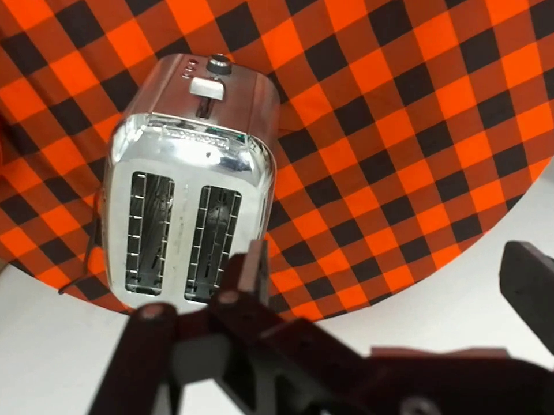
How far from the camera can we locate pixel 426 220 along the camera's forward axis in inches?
23.64

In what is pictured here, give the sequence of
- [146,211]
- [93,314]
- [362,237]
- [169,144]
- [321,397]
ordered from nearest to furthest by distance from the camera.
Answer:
[321,397] → [169,144] → [146,211] → [362,237] → [93,314]

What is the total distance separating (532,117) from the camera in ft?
1.69

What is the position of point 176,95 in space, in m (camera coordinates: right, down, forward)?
(-0.088, -0.099, 0.381)

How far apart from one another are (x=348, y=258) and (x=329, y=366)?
1.864ft

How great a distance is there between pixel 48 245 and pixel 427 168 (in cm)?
55.5

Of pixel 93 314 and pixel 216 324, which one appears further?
pixel 93 314

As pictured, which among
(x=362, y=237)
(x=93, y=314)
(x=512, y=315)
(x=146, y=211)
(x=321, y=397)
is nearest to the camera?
(x=321, y=397)

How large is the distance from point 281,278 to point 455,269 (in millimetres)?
392

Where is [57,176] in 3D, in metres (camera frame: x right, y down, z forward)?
(-0.289, -0.042, 0.581)

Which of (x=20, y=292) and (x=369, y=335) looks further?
(x=20, y=292)

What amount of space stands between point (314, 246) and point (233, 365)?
51.7 centimetres

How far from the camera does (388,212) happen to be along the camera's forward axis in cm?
59.4

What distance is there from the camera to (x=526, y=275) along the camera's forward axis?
13.8cm

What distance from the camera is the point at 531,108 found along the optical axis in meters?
0.51

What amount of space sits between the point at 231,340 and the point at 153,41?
45.3cm

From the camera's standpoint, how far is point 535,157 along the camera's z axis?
0.55m

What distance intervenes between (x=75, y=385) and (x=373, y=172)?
2.496 ft

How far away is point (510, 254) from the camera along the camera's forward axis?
149mm

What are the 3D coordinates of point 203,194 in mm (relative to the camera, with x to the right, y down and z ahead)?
(-63, -11, 370)

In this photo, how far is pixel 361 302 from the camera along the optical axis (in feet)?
2.26

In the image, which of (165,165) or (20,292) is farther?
(20,292)

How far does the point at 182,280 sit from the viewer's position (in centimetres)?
41.8
